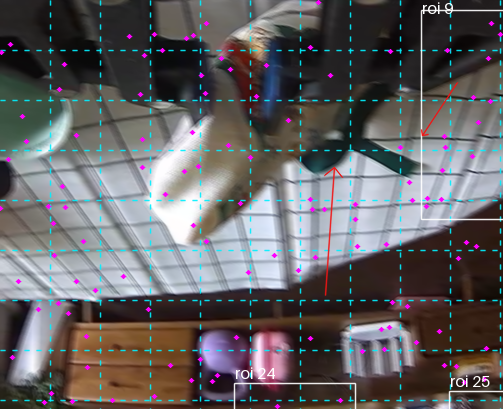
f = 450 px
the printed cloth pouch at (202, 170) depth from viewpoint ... 5.2 inches
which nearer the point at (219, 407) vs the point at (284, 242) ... The point at (284, 242)
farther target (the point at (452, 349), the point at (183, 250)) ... The point at (452, 349)
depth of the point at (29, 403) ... 59.3 inches
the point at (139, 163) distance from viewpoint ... 14.5 inches
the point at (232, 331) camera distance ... 64.4 inches
